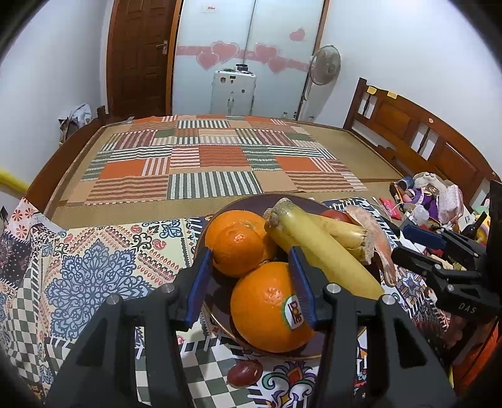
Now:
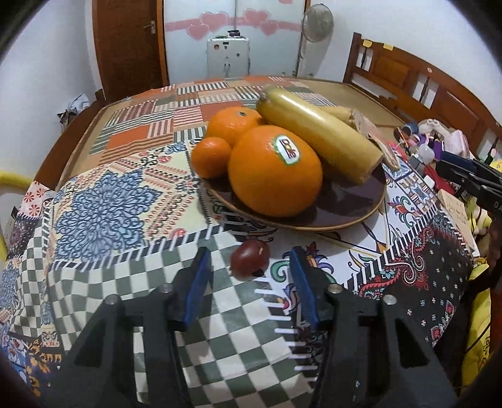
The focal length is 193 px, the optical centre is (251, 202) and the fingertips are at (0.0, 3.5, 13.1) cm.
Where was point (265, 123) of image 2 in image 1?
[273, 254]
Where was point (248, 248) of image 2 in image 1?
[244, 370]
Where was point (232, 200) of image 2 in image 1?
[230, 327]
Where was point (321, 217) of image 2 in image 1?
[310, 346]
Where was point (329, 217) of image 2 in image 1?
[317, 344]
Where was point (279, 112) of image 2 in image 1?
[289, 242]
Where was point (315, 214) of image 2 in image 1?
[305, 347]
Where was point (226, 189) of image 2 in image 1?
[225, 311]
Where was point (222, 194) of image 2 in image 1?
[220, 316]
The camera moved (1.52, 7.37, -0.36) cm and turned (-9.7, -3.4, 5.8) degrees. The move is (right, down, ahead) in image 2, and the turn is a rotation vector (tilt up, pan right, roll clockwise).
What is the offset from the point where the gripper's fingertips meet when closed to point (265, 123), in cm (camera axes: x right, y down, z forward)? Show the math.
Match in image 1: (273, 254)
Lens distortion: small
With the camera's turn undone = (273, 254) rotated by (9.7, 3.4, -5.8) degrees = (287, 218)
Parallax in y = 218 - 123 = 95 px
Pixels from centre = 218 - 202 = 16 px
Depth = (focal length * move down - pixels from centre * move ahead) / parallax = (193 * 7.37 - 16 * (-0.36)) / 95 = (1422.41 - (-5.76)) / 95 = 1428.17 / 95 = 15.0 cm
Right of the camera: about 1.2 cm
Down from the camera: about -6.5 cm
From the fingertips = (right, down, depth) - fingertips = (1.2, -6.5, 15.0) - (0.0, 3.5, 13.1) = (1.2, -10.0, 1.9) cm
Would closing now pinch that exact spot? no
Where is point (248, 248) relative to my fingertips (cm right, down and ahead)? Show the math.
Match in image 1: (244, 370)
Lens distortion: too large to triangulate
Depth by eye: about 12.3 cm
Right of the camera = (x - centre x) * depth / focal length = (248 - 251) * 12.3 / 193 = -0.2 cm
Down from the camera = (y - centre y) * depth / focal length = (248 - 202) * 12.3 / 193 = 2.9 cm
From the fingertips = (right, down, depth) - fingertips = (-0.2, 2.9, 12.3) - (0.0, 3.5, 13.1) = (-0.2, -0.6, -0.8) cm
Would closing now pinch that exact spot? yes
